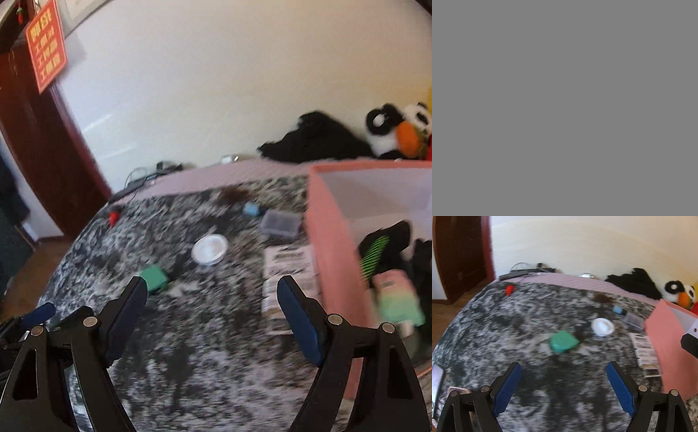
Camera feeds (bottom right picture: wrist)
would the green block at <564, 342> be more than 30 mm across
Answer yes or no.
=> yes
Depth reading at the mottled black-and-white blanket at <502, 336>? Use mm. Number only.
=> 301
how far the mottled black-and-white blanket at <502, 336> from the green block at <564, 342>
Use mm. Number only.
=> 185
